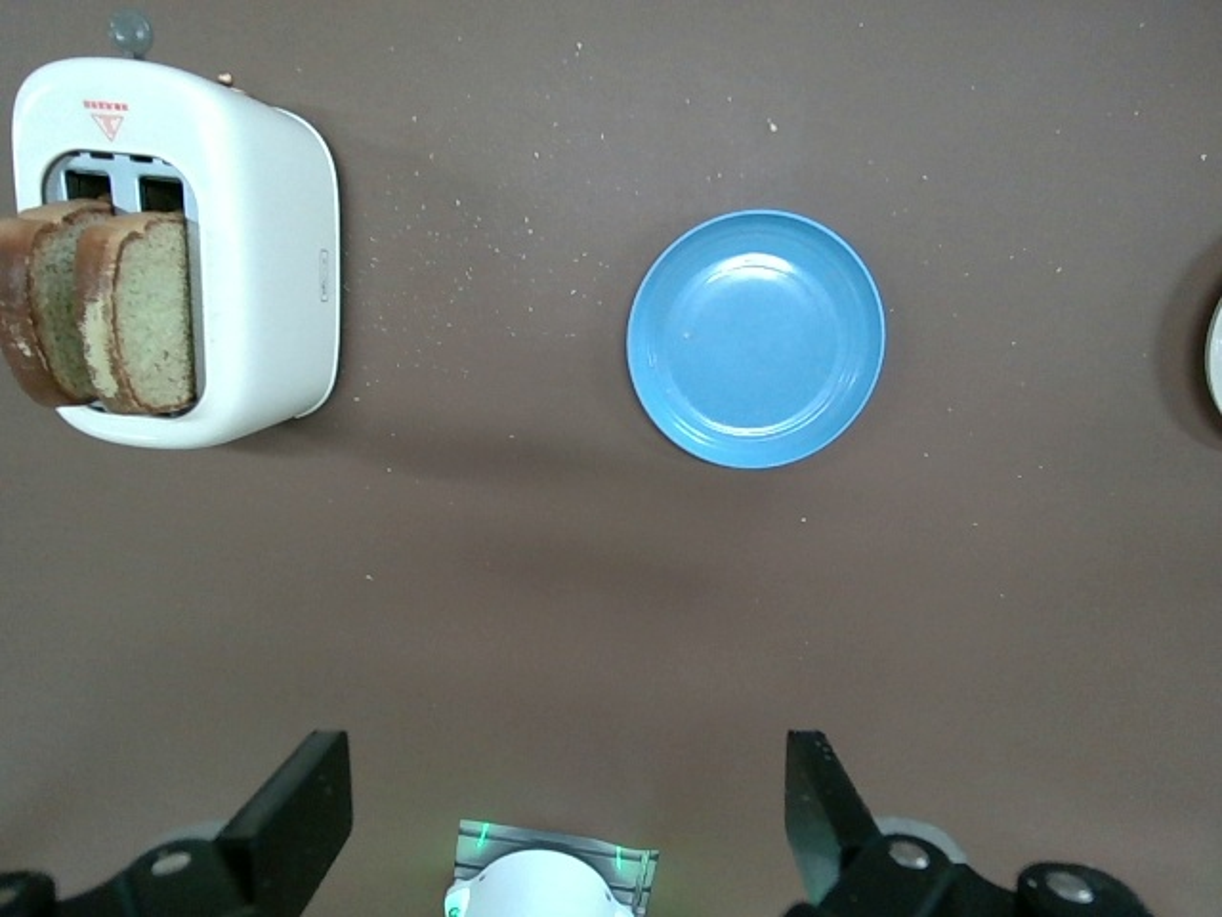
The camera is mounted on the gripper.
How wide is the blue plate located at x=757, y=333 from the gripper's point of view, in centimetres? 19.5
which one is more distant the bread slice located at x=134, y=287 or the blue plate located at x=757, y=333 blue plate
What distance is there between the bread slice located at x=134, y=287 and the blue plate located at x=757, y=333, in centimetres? 41.4
